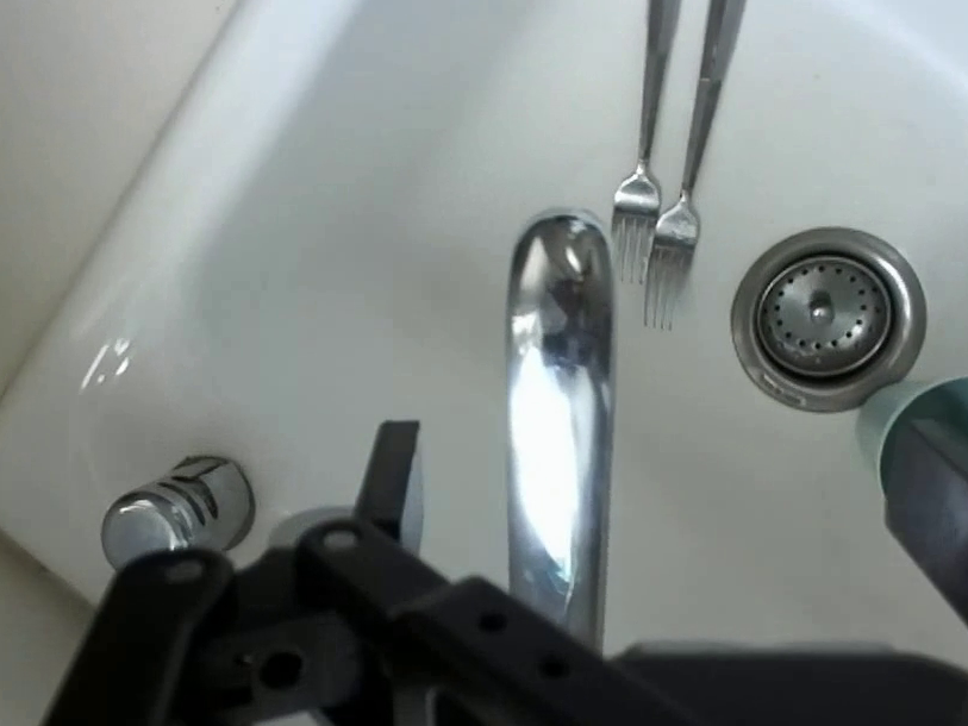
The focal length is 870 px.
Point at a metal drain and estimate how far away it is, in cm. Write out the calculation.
Position in the image: (829, 307)
Endpoints: (745, 371), (909, 266)
Span in pixels = sqrt((909 - 745)^2 + (371 - 266)^2) = 195 px
True span: about 11.6 cm
Distance from the camera = focal length * true span / span in pixels = 870 * 11.6 / 195 = 51.8 cm
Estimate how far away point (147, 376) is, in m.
0.417
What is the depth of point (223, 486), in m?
0.393
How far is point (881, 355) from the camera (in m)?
0.549
